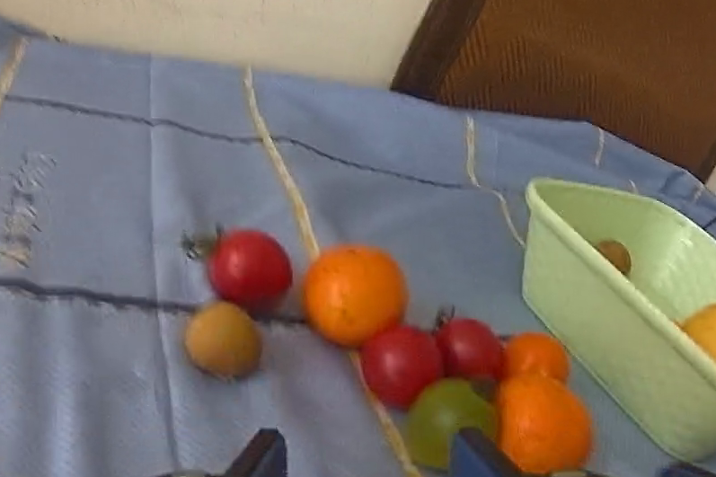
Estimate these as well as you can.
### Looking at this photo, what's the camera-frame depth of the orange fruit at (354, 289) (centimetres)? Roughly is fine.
Estimated at 23 centimetres.

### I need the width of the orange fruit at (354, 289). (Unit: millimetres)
Best guess: 38 millimetres.

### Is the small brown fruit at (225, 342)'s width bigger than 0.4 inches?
Yep

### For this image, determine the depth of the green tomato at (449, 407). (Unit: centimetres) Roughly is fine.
The green tomato at (449, 407) sits about 21 centimetres away.

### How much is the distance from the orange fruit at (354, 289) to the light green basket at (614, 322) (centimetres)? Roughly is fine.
Approximately 12 centimetres.

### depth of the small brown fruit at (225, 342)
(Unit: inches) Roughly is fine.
8 inches, roughly.

